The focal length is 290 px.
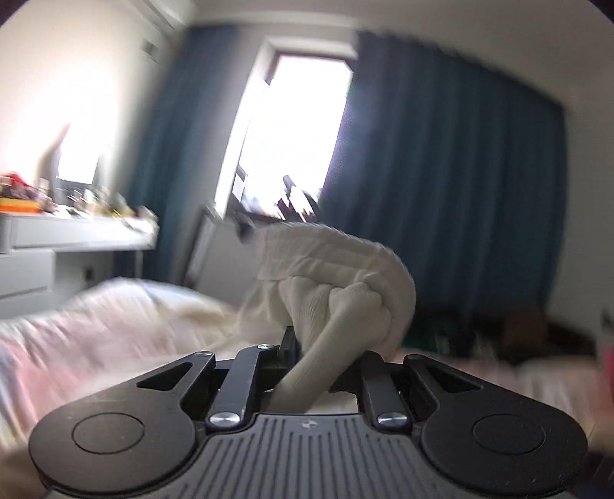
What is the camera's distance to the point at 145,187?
1.951 metres

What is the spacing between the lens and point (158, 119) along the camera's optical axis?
6.219ft

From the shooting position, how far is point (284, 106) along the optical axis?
6.439ft

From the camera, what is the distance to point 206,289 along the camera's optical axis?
6.872 feet

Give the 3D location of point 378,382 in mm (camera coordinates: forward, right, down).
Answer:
(79, 21, 34)

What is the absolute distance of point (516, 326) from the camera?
1.320 m

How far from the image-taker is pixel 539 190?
1.427m

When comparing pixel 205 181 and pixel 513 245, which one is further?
pixel 205 181

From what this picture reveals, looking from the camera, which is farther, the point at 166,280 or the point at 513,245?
the point at 166,280

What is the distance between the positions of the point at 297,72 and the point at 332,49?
0.352 m

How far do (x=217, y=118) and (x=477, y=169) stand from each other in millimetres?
1924

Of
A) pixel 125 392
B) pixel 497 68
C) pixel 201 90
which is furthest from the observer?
pixel 201 90

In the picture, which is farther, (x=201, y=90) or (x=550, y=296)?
(x=201, y=90)

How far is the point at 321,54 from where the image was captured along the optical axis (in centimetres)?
187.0

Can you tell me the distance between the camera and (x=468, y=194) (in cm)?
156.9

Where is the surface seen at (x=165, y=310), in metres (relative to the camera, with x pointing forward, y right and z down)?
(0.532, -0.297, 0.089)

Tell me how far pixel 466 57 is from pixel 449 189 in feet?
3.712

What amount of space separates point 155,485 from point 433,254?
1.813 metres

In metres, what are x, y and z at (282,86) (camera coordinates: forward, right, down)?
(1.942, -0.213, -1.440)

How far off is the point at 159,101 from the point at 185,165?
2.382 feet

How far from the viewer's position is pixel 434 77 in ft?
5.053

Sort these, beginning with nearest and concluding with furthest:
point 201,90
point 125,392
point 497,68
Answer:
point 125,392 → point 497,68 → point 201,90

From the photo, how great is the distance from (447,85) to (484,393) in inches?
85.13
